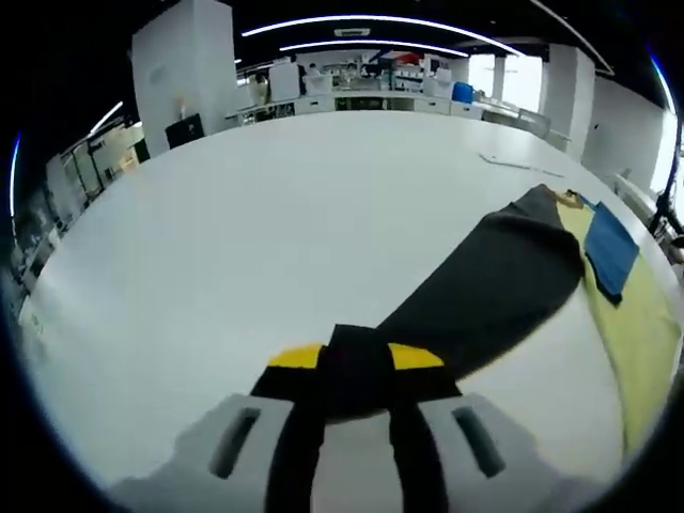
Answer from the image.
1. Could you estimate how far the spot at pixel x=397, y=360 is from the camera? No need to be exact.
9 cm
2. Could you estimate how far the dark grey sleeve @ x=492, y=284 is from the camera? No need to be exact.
16 cm
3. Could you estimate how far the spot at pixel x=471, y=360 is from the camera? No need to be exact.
12 cm
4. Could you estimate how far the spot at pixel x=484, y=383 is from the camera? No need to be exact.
10 cm
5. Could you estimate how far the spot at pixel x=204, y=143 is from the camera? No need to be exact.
68 cm
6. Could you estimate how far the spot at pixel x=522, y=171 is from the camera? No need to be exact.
36 cm
